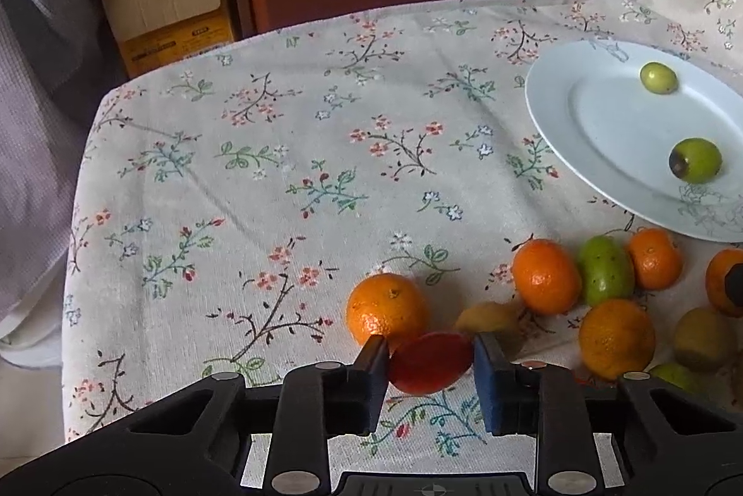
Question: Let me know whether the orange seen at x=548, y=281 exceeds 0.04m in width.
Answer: no

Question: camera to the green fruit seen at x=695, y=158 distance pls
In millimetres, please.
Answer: Roughly 245mm from the viewpoint.

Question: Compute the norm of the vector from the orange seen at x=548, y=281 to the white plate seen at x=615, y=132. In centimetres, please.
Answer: It's about 14.5cm.

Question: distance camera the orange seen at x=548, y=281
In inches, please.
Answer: Roughly 7.4in from the viewpoint.

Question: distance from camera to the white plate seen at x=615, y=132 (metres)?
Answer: The depth is 0.284m.

